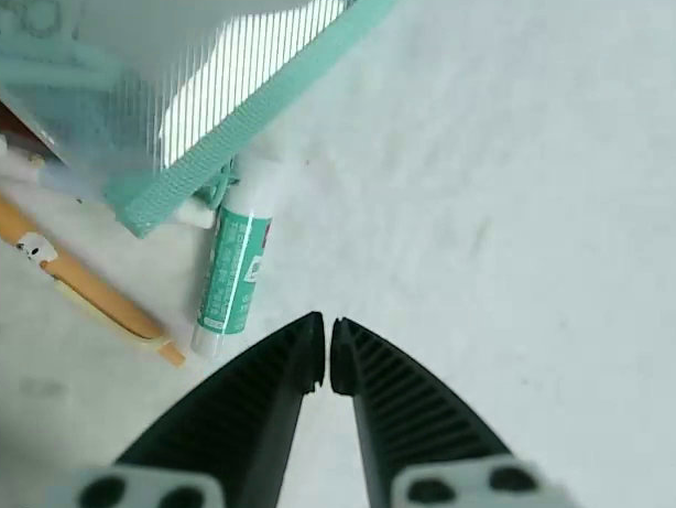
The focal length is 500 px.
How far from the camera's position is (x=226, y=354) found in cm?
20.9

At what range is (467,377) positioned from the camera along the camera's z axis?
0.712 feet

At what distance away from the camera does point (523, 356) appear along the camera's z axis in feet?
0.704

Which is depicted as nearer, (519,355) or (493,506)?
(493,506)

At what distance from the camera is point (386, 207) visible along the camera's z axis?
0.629 feet

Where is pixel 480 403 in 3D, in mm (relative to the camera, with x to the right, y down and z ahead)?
(64, 67, 221)

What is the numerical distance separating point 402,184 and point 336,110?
0.121 feet

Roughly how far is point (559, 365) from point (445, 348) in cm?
5.2

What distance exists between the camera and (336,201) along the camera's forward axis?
0.191m

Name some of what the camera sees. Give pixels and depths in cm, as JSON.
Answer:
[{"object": "yellow pen", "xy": [84, 291], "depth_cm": 19.3}, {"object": "green glue stick", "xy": [238, 269], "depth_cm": 18.1}, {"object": "pouch", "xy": [260, 103], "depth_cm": 14.9}]

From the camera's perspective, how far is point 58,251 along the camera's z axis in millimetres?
190

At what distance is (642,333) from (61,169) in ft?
0.784

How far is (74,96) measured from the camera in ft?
0.515

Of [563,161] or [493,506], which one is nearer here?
[493,506]

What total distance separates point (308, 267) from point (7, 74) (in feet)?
0.381

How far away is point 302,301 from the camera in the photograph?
204 mm

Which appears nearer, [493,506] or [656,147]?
[493,506]

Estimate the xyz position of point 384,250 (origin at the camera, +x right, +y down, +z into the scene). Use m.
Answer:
(0.019, -0.001, 0.197)
